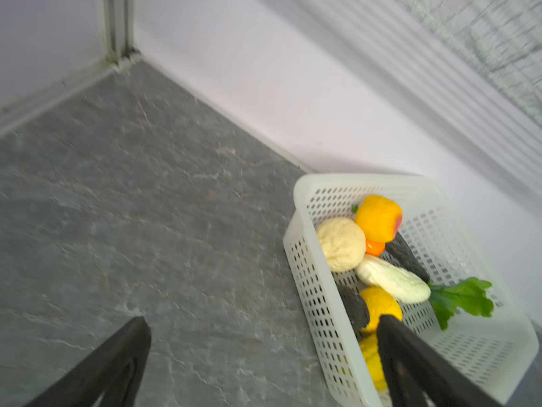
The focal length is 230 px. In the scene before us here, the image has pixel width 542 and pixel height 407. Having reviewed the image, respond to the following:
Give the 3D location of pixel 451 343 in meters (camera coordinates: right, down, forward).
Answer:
(0.262, 0.191, 0.354)

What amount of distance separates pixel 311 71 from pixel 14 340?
44.6cm

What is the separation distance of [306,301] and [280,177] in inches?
7.82

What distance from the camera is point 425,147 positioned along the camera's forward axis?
1.314 ft

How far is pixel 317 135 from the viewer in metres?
0.435

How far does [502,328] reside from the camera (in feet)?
1.171

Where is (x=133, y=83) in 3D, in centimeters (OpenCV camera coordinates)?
(-22.3, -18.1, 35.3)

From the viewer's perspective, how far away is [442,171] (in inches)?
16.57

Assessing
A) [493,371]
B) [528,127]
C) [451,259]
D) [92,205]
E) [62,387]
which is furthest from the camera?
[451,259]

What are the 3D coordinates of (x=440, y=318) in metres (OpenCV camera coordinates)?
(0.277, 0.177, 0.398)

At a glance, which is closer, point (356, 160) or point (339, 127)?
point (339, 127)

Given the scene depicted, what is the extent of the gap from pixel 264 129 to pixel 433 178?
1.055ft

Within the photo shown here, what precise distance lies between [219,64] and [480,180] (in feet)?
1.599

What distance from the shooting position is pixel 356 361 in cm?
20.0

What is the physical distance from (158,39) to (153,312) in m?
0.412

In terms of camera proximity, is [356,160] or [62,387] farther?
[356,160]

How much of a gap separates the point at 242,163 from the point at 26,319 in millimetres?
298

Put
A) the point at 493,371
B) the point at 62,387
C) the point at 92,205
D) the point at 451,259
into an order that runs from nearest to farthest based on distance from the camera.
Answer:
the point at 62,387 < the point at 92,205 < the point at 493,371 < the point at 451,259

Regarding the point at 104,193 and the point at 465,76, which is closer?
the point at 104,193

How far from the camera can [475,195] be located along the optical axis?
434 millimetres

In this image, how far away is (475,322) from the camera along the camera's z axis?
379mm

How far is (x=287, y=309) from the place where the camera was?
30.0 centimetres

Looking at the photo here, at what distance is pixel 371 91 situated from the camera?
36.3 cm
